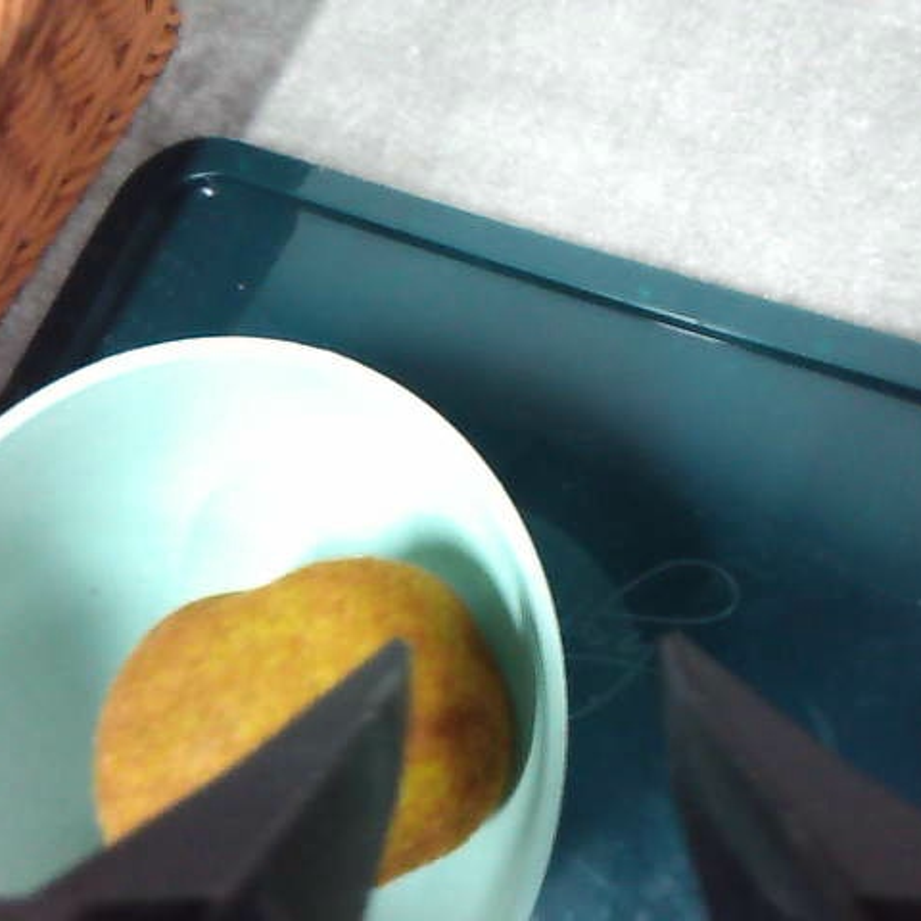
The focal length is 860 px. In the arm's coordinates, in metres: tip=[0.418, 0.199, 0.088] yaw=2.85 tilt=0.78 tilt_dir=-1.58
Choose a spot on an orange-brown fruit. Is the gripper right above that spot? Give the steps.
Orange-brown fruit: at (267, 691)
Where the gripper would land: (538, 665)
Error right in the image ≈ -0.042 m
Error up in the image ≈ -0.002 m
Image right, in the arm's axes = (cos(yaw), sin(yaw)) = (cos(2.85), sin(2.85)) = (-0.958, 0.287)
Image up, in the arm's axes = (-sin(yaw), cos(yaw)) = (-0.287, -0.958)
Move = error right × image right + error up × image up = -0.042 × (-0.958, 0.287) + (-0.002) × (-0.287, -0.958) = (0.041, -0.010) m
Target = tip + move = (0.418, 0.199) + (0.041, -0.010) = (0.459, 0.189) m
Distance to move = √(0.041² + (-0.010)²) = 0.042 m
Lined up (within 0.02 m)? 0.042 ≥ 0.02, so no
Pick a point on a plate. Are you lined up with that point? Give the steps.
Plate: at (822, 540)
Where the gripper would land: (538, 665)
Error right in the image ≈ 0.044 m
Error up in the image ≈ 0.031 m
Image right, in the arm's axes = (cos(yaw), sin(yaw)) = (cos(2.85), sin(2.85)) = (-0.958, 0.287)
Image up, in the arm's axes = (-sin(yaw), cos(yaw)) = (-0.287, -0.958)
Move = error right × image right + error up × image up = 0.044 × (-0.958, 0.287) + 0.031 × (-0.287, -0.958) = (-0.051, -0.017) m
Target = tip + move = (0.418, 0.199) + (-0.051, -0.017) = (0.367, 0.182) m
Distance to move = √((-0.051)² + (-0.017)²) = 0.054 m
Lined up (within 0.02 m)? 0.054 ≥ 0.02, so no
